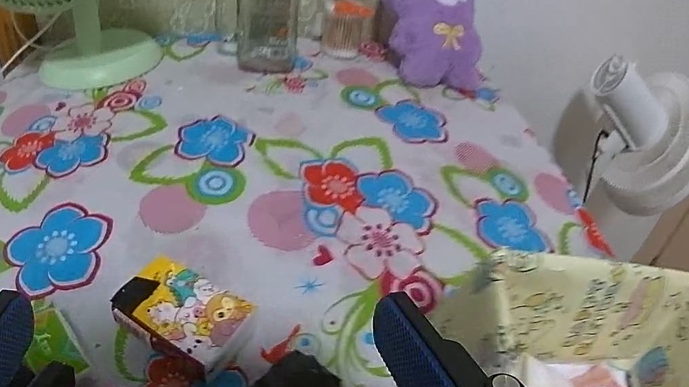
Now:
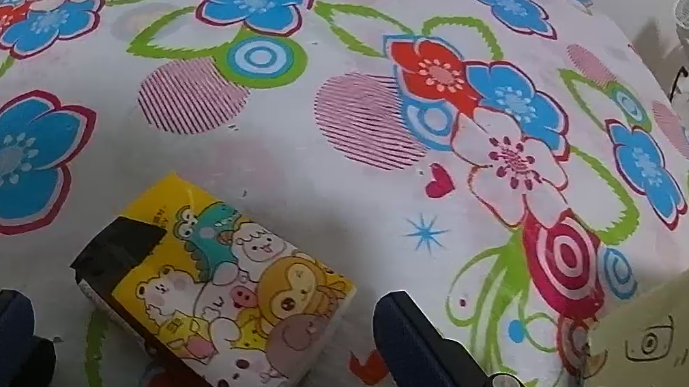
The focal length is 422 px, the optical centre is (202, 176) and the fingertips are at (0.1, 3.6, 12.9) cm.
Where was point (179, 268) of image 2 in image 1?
[167, 300]
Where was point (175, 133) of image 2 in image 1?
[162, 233]
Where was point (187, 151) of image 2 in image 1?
[170, 243]
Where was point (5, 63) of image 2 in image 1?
[44, 180]
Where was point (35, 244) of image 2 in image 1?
[82, 295]
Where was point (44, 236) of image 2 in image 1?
[87, 290]
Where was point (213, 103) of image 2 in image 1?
[185, 214]
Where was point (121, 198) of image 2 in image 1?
[133, 269]
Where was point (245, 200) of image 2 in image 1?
[203, 270]
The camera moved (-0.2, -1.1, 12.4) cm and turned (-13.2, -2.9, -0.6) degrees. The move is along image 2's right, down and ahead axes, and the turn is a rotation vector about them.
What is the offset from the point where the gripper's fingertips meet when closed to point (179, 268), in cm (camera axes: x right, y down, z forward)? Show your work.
In image 1: (167, 300)
Lens distortion: small
Without the rotation = (167, 300) rotated by (13.2, 2.9, 0.6) degrees = (189, 199)
Shift in y = 199 - 268 = -69 px
Pixels from centre = 199 - 176 = 23 px
Depth = (focal length * move down - pixels from centre * move ahead) / shift = (422 * (-1.1) - 23 * 12.4) / (-69) = (-464.2 - 285.2) / (-69) = -749.4 / (-69) = 10.9 cm
Right of the camera = (x - centre x) * depth / focal length = (179 - 202) * 10.9 / 422 = -0.6 cm
Down from the camera = (y - centre y) * depth / focal length = (268 - 176) * 10.9 / 422 = 2.4 cm
Offset = (right, down, depth) - fingertips = (-0.6, 2.4, 10.9) - (0.1, 3.6, 12.9) = (-0.7, -1.2, -2.0) cm
Between the fingers? maybe
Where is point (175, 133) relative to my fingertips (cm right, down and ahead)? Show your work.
In image 1: (162, 233)
Lens distortion: small
Without the rotation = (162, 233) rotated by (13.2, 2.9, 0.6) degrees = (184, 135)
Shift in x = 184 - 175 = 9 px, too small to triangulate
Depth ≈ 18.3 cm
Right of the camera = (x - centre x) * depth / focal length = (175 - 202) * 18.3 / 422 = -1.2 cm
Down from the camera = (y - centre y) * depth / focal length = (133 - 176) * 18.3 / 422 = -1.9 cm
Offset = (right, down, depth) - fingertips = (-1.2, -1.9, 18.3) - (0.1, 3.6, 12.9) = (-1.3, -5.5, 5.4) cm
Between the fingers? no
